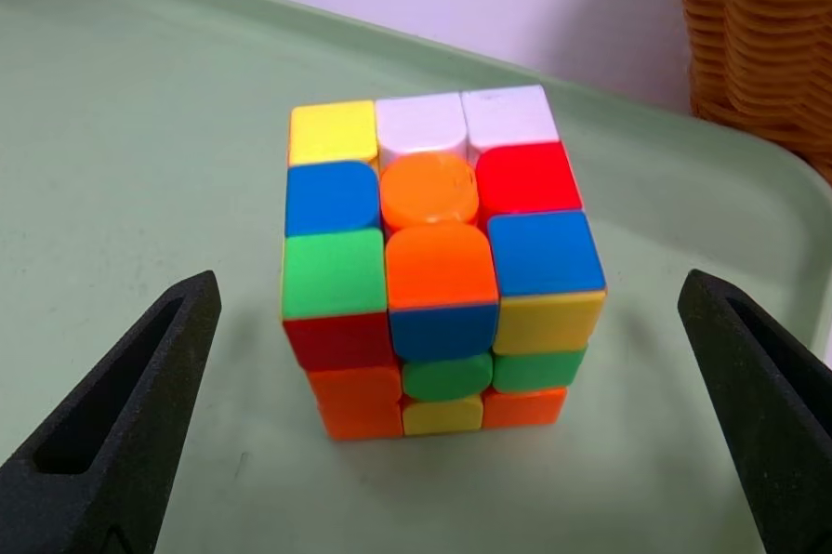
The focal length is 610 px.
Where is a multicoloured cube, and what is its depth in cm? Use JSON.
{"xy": [446, 278], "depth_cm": 10.3}
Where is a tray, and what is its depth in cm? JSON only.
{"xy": [41, 118], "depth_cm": 22.5}
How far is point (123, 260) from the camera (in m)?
0.184
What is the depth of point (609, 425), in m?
0.148
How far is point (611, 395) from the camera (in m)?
0.152
